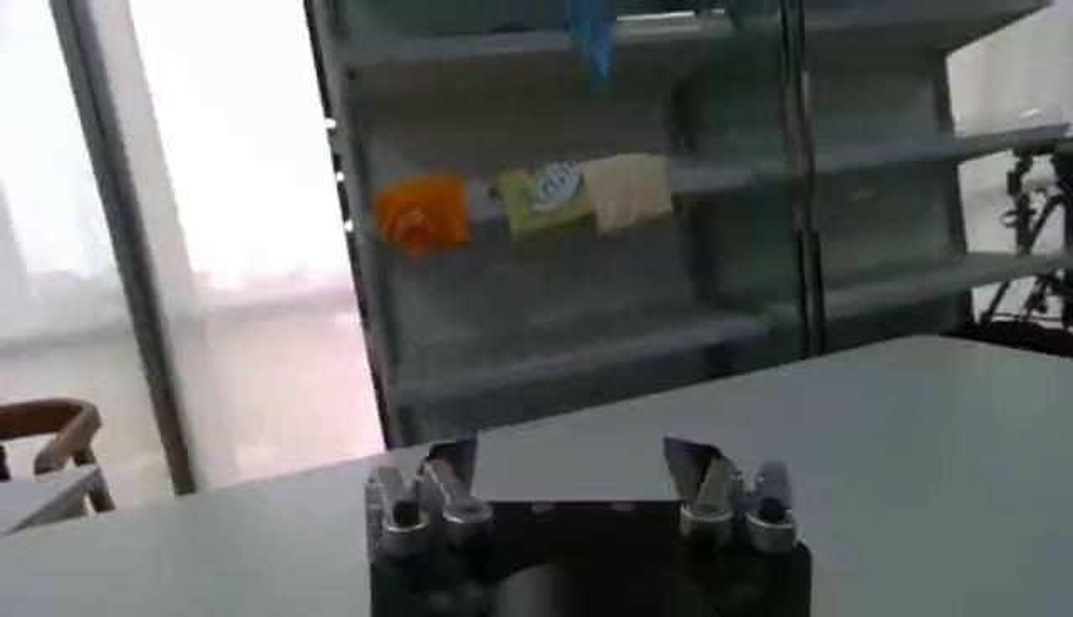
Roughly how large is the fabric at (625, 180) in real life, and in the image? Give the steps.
Physical span ≈ 15.6 cm
Opposite edges: (621, 154), (634, 224)
Span in the image = sqrt((634 - 621)^2 + (224 - 154)^2) = 71 px
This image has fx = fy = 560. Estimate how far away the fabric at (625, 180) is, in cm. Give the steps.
Depth = focal length * physical span / span in the image = 560 * 15.6 / 71 = 123.0 cm
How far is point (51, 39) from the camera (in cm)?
149.3
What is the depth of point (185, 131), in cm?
157.4
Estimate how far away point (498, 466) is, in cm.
56.9
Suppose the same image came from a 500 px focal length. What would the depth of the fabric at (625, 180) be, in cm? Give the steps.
Depth = focal length * physical span / span in the image = 500 * 15.6 / 71 = 109.9 cm
